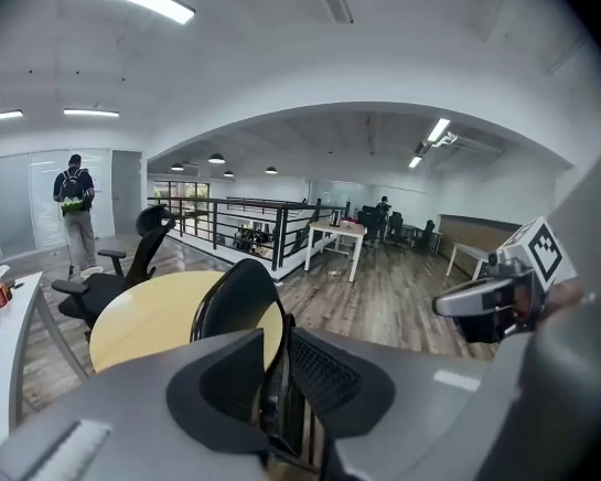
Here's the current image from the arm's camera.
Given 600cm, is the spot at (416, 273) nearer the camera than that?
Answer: yes
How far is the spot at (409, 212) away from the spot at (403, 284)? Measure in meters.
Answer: 3.627m
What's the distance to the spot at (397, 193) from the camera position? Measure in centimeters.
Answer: 524.5cm
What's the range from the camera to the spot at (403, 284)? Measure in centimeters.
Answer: 253.4cm
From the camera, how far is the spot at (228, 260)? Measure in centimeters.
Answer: 237.6cm
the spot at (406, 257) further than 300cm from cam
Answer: yes
